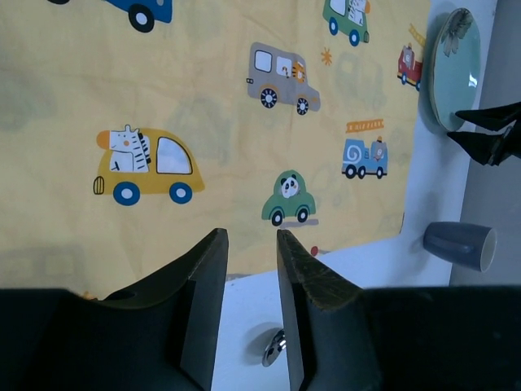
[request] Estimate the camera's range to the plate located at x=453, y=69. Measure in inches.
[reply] Approximately 22 in.
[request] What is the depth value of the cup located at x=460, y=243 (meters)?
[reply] I'd estimate 0.55 m.
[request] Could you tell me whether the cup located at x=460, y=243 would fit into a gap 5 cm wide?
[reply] no
